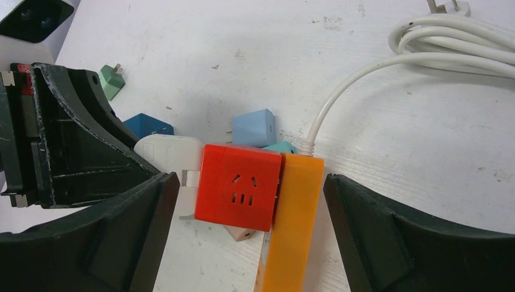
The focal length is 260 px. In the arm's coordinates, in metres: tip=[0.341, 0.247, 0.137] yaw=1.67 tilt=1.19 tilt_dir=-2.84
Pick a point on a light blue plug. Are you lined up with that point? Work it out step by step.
Light blue plug: pixel (252, 124)
Spot straight below the gripper: (286, 188)
Gap right in the image ≈ -0.053 m
Gap up in the image ≈ 0.076 m
Image right, in the arm's axes = (cos(yaw), sin(yaw)) = (cos(1.67), sin(1.67)) = (-0.099, 0.995)
Image up, in the arm's axes = (-sin(yaw), cos(yaw)) = (-0.995, -0.099)
Move = gap right × image right + gap up × image up = -0.053 × (-0.099, 0.995) + 0.076 × (-0.995, -0.099) = (-0.070, -0.060) m
Goal = tip + move = (0.341, 0.247) + (-0.070, -0.060) = (0.271, 0.187) m
Distance to move = √((-0.070)² + (-0.060)²) = 0.092 m
Lined up (within 0.02 m)? 0.092 ≥ 0.02, so no
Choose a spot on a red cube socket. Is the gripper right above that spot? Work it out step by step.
Red cube socket: pixel (240, 170)
Spot straight below the gripper: (286, 188)
Gap right in the image ≈ -0.027 m
Gap up in the image ≈ 0.012 m
Image right, in the arm's axes = (cos(yaw), sin(yaw)) = (cos(1.67), sin(1.67)) = (-0.099, 0.995)
Image up, in the arm's axes = (-sin(yaw), cos(yaw)) = (-0.995, -0.099)
Move = gap right × image right + gap up × image up = -0.027 × (-0.099, 0.995) + 0.012 × (-0.995, -0.099) = (-0.009, -0.028) m
Goal = tip + move = (0.341, 0.247) + (-0.009, -0.028) = (0.332, 0.219) m
Distance to move = √((-0.009)² + (-0.028)²) = 0.029 m
Lined up (within 0.02 m)? 0.029 ≥ 0.02, so no
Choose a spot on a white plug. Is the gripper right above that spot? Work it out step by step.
White plug: pixel (172, 152)
Spot straight below the gripper: (286, 188)
Gap right in the image ≈ -0.079 m
Gap up in the image ≈ 0.028 m
Image right, in the arm's axes = (cos(yaw), sin(yaw)) = (cos(1.67), sin(1.67)) = (-0.099, 0.995)
Image up, in the arm's axes = (-sin(yaw), cos(yaw)) = (-0.995, -0.099)
Move = gap right × image right + gap up × image up = -0.079 × (-0.099, 0.995) + 0.028 × (-0.995, -0.099) = (-0.020, -0.081) m
Goal = tip + move = (0.341, 0.247) + (-0.020, -0.081) = (0.321, 0.166) m
Distance to move = √((-0.020)² + (-0.081)²) = 0.083 m
Lined up (within 0.02 m)? 0.083 ≥ 0.02, so no
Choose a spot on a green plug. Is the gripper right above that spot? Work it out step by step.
Green plug: pixel (110, 74)
Spot straight below the gripper: (286, 188)
Gap right in the image ≈ -0.317 m
Gap up in the image ≈ 0.207 m
Image right, in the arm's axes = (cos(yaw), sin(yaw)) = (cos(1.67), sin(1.67)) = (-0.099, 0.995)
Image up, in the arm's axes = (-sin(yaw), cos(yaw)) = (-0.995, -0.099)
Move = gap right × image right + gap up × image up = -0.317 × (-0.099, 0.995) + 0.207 × (-0.995, -0.099) = (-0.175, -0.336) m
Goal = tip + move = (0.341, 0.247) + (-0.175, -0.336) = (0.166, -0.089) m
Distance to move = √((-0.175)² + (-0.336)²) = 0.379 m
Lined up (within 0.02 m)? 0.379 ≥ 0.02, so no
